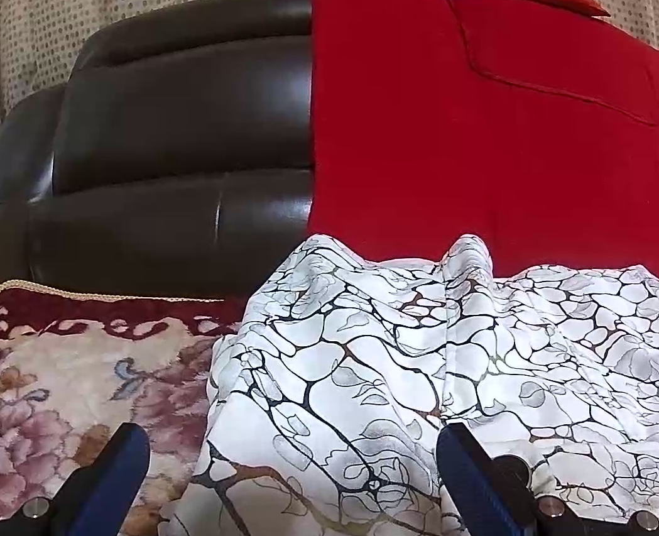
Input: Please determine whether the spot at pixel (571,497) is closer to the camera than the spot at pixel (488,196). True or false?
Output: True
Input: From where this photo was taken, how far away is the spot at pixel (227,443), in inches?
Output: About 5.9 inches
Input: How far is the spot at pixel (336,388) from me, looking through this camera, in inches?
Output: About 7.6 inches
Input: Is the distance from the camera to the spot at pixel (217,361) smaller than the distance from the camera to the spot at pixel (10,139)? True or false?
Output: True
